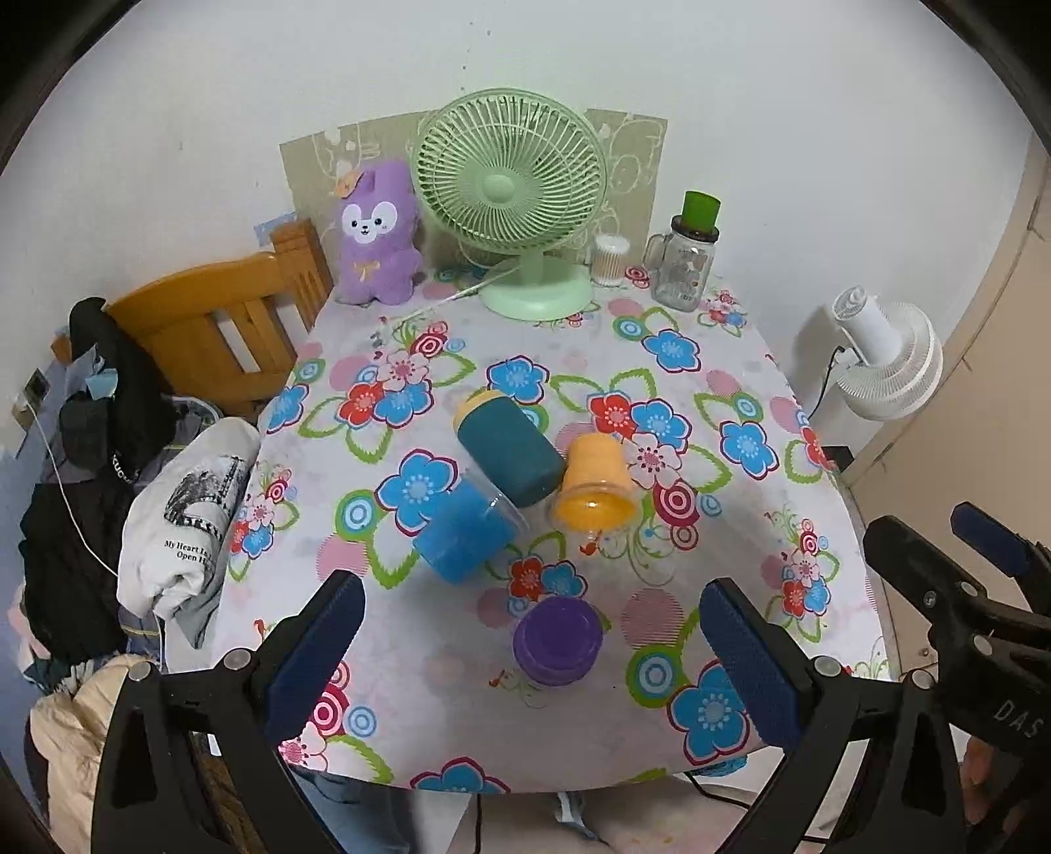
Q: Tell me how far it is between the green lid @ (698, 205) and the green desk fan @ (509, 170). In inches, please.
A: ~11.1 inches
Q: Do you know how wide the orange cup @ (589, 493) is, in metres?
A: ~0.064 metres
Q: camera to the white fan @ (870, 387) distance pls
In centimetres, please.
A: ~59.3 centimetres
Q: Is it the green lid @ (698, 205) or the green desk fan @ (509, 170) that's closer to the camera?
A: the green desk fan
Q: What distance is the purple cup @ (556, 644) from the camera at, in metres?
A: ~0.244 metres
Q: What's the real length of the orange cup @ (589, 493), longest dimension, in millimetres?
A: ~93 millimetres
